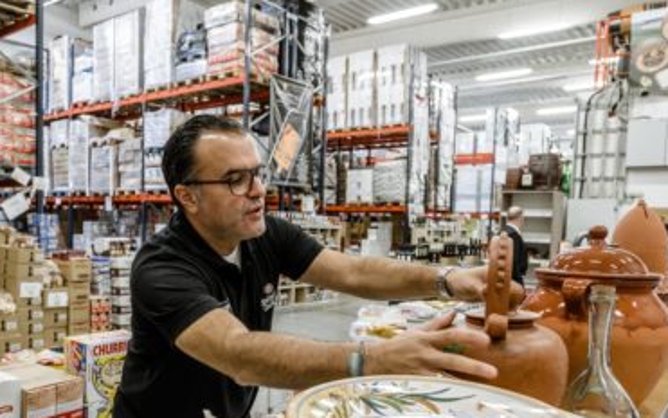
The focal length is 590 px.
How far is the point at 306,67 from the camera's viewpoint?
260 inches

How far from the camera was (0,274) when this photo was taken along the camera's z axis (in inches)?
195

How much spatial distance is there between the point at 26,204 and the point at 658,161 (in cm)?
634

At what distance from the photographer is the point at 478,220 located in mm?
10543

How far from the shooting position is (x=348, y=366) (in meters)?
0.97

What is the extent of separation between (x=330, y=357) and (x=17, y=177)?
458 centimetres

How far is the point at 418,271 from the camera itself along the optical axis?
188 centimetres

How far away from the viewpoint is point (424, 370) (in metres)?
0.86

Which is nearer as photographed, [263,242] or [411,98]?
[263,242]

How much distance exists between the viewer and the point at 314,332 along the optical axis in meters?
6.15

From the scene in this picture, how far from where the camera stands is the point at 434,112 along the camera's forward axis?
30.5 feet

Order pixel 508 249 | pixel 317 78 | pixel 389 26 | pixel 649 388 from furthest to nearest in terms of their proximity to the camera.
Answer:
1. pixel 389 26
2. pixel 317 78
3. pixel 649 388
4. pixel 508 249

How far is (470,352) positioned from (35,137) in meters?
5.60

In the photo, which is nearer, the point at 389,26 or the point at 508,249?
the point at 508,249

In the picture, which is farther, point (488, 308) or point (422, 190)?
point (422, 190)

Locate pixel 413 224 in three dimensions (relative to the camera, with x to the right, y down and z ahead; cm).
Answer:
(103, 25, 827)

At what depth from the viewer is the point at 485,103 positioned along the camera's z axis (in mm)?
20676

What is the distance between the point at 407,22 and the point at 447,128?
4784 millimetres

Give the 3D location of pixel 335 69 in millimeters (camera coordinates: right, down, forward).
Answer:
(-30, -1885, 8511)

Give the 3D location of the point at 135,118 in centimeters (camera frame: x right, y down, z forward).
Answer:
(-287, -127, 839)

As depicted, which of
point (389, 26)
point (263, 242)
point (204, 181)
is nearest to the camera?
point (204, 181)

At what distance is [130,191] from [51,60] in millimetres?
2854

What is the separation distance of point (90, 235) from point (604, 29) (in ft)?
25.7
